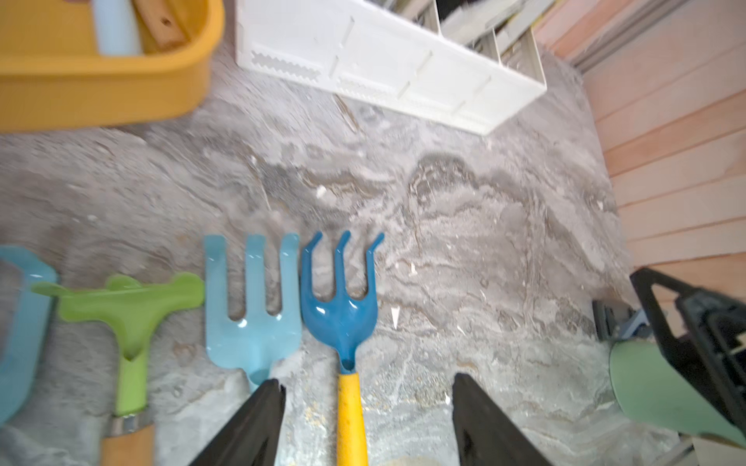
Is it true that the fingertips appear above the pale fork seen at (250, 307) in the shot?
no
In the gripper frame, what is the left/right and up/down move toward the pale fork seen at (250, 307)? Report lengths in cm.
8.6 centimeters to the left, 4.2 centimeters down
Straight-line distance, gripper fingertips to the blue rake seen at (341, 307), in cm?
12.7 centimeters
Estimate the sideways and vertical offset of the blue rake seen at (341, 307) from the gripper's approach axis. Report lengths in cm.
2.1 centimeters to the left, 6.0 centimeters down
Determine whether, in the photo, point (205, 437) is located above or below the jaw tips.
below
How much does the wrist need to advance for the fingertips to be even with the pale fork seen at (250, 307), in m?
0.088 meters
